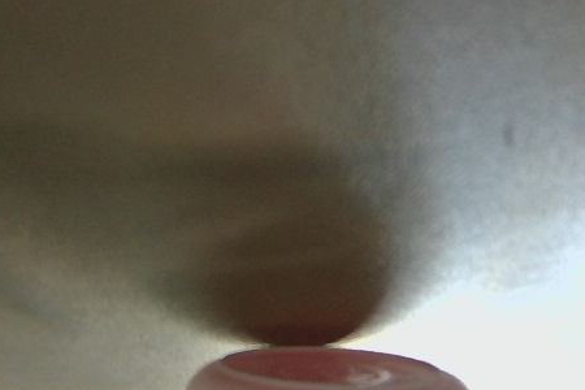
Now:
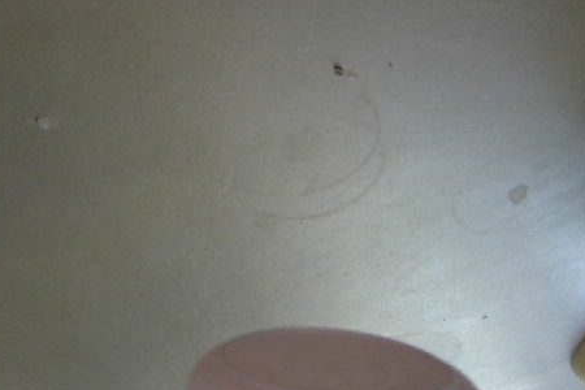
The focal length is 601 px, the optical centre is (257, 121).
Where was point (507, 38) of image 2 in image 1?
out of view
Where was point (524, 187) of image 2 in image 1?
out of view
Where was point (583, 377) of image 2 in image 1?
out of view
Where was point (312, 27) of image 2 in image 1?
out of view
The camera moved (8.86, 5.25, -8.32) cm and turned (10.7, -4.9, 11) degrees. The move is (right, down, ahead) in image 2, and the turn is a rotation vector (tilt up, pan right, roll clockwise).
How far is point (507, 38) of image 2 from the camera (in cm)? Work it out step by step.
In image 1: out of view, so can't triangulate
Depth ≈ 18.9 cm
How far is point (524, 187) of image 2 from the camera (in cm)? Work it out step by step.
In image 1: out of view, so can't triangulate
Depth ≈ 24.6 cm
